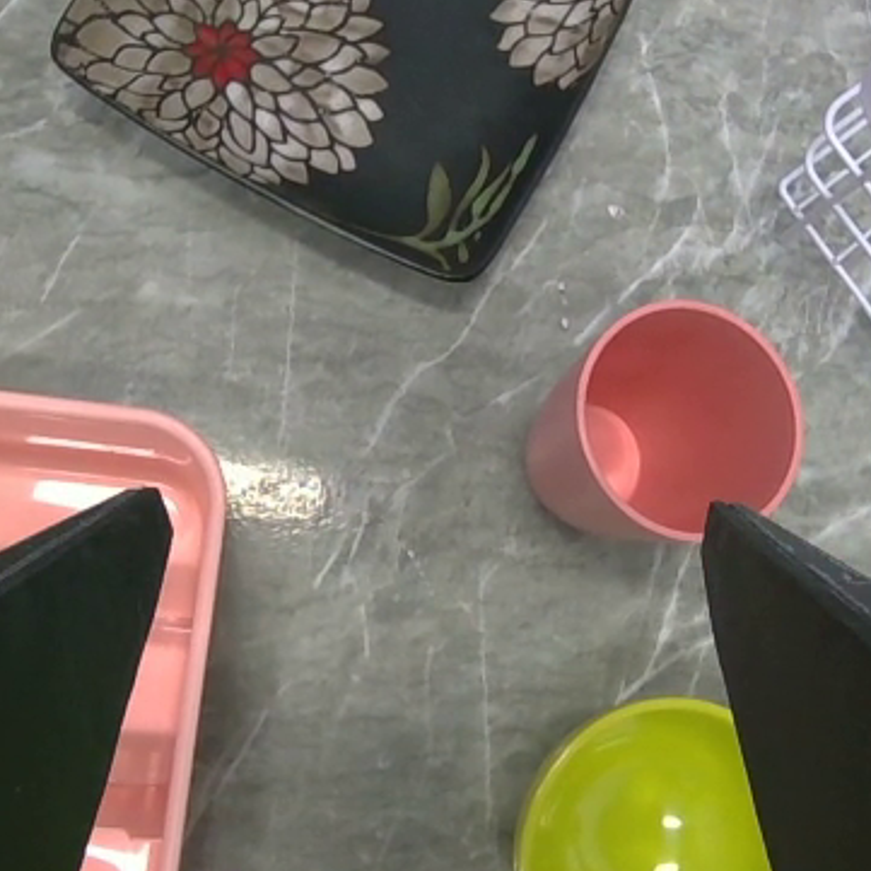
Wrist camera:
claw tip to the bowl near (642, 860) distance ... 0.266 m
the pink cup left-right relation to gripper ... Right
